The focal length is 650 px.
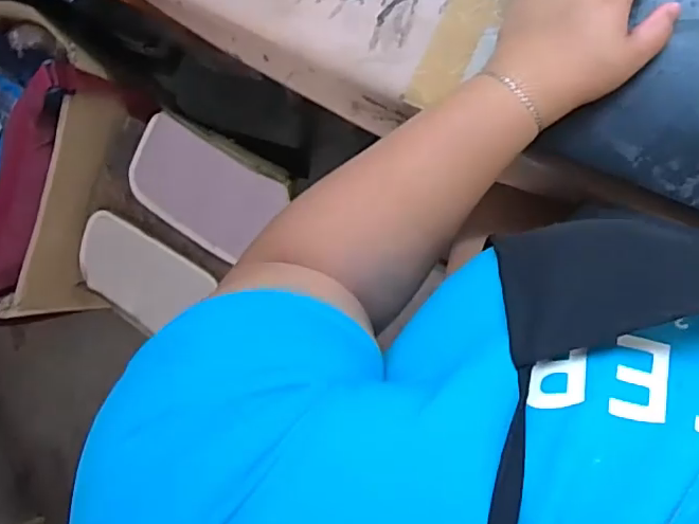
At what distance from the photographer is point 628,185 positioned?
1.401ft

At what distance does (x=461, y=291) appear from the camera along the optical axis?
342 millimetres

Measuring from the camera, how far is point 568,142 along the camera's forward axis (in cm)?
43.2

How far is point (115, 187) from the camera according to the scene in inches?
31.94

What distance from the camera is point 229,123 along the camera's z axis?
128.6 cm

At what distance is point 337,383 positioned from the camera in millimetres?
249

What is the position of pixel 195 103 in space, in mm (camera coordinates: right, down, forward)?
(-329, -306, 1297)

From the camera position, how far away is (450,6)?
0.473 m

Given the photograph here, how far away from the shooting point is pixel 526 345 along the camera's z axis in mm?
259

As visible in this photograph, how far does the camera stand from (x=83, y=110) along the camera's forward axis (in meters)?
0.764
